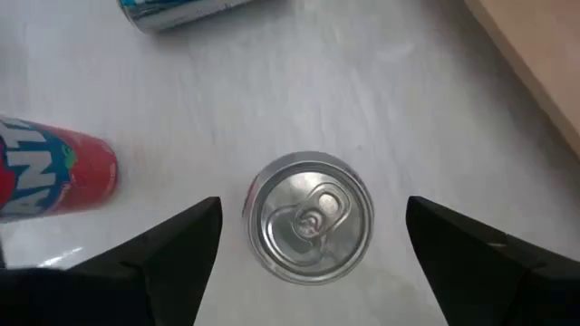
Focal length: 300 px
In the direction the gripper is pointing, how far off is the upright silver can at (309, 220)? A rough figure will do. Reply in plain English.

The approach depth from the fingertips to the upright silver can at (309, 220) is about 2 centimeters.

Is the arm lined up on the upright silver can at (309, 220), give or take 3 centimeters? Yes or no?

Yes

